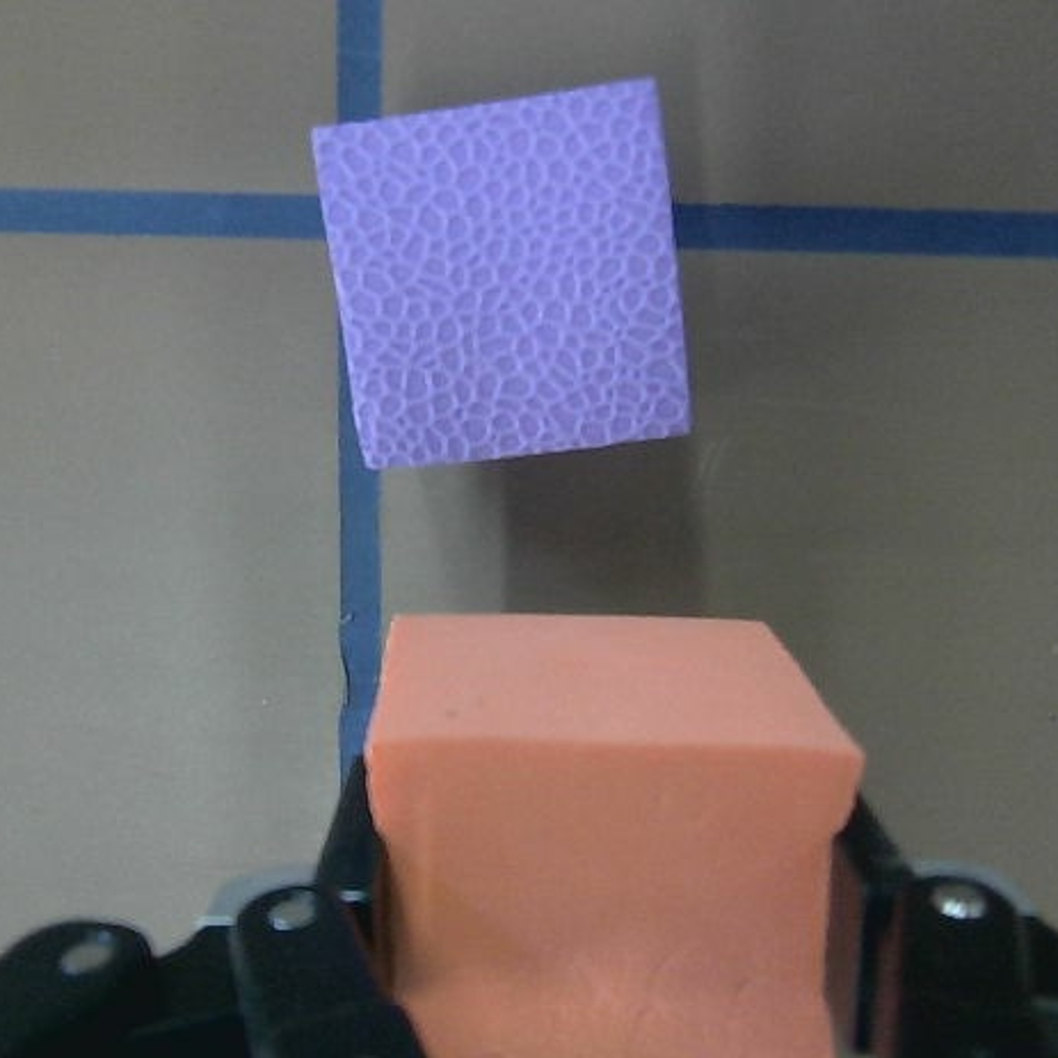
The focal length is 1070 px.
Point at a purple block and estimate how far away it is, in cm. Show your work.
Position in the image: (503, 252)
Opposite edges: (483, 106), (531, 454)
Size in the image = √((531 - 483)² + (454 - 106)²) = 351 px
Real size ≈ 5.8 cm
Depth = focal length · real size / size in the image = 1070 · 5.8 / 351 = 17.7 cm
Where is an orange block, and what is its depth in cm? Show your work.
Position in the image: (615, 798)
Opposite edges: (389, 855), (828, 855)
Size in the image = 828 - 389 = 439 px
Real size ≈ 5.3 cm
Depth = focal length · real size / size in the image = 1070 · 5.3 / 439 = 12.9 cm
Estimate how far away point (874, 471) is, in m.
0.250
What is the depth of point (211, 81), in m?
0.240
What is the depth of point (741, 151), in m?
0.237
